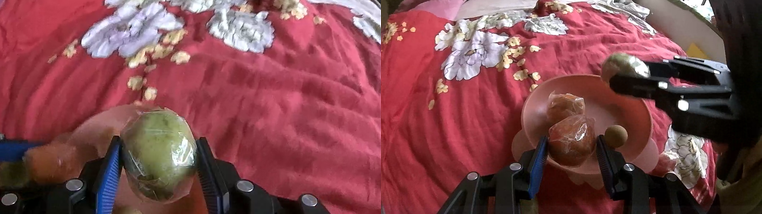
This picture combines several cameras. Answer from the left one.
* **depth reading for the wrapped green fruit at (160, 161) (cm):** 9.6
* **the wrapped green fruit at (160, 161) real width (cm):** 3.5
